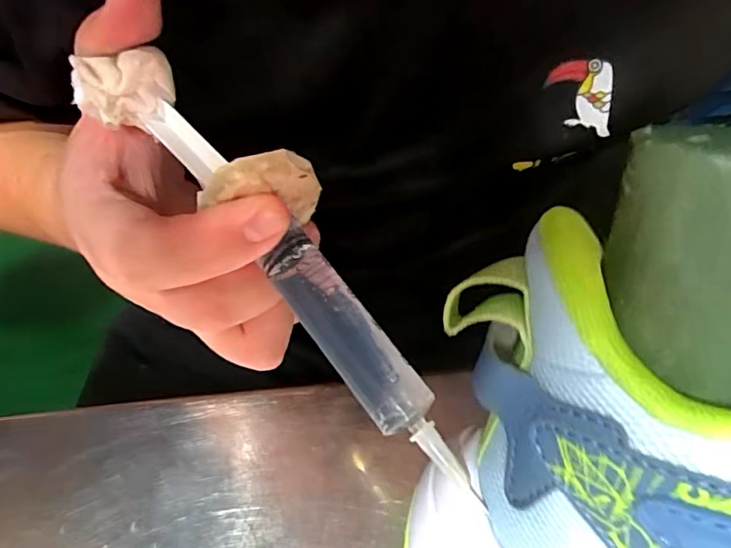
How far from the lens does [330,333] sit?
15.0 cm

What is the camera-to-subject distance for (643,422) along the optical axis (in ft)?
0.35

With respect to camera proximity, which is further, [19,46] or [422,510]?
[19,46]

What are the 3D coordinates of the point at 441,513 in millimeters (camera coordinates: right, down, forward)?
(19, 62, 142)

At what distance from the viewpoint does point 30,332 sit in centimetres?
144.6

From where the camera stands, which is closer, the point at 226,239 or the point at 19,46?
the point at 226,239

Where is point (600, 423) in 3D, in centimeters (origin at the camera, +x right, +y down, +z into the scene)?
(4.6, 2.9, 11.0)

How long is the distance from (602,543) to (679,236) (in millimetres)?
63

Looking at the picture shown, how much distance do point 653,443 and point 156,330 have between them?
0.39 metres

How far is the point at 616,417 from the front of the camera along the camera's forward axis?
108 mm

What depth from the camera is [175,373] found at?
0.41 metres

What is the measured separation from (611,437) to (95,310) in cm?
186.0

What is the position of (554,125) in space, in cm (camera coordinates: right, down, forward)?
(8.0, -6.3, 23.6)

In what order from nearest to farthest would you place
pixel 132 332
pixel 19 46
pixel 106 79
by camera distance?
pixel 106 79 < pixel 19 46 < pixel 132 332

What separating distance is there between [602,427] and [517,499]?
30 mm

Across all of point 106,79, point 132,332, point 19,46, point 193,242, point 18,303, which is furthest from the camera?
point 18,303

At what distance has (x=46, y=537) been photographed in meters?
0.19

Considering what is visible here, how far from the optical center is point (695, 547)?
0.335 feet

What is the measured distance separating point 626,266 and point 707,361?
2.2cm

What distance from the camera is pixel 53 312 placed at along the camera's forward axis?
158.7 centimetres

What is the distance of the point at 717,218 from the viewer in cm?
9.6

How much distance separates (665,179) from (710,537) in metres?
0.06

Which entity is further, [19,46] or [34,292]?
[34,292]
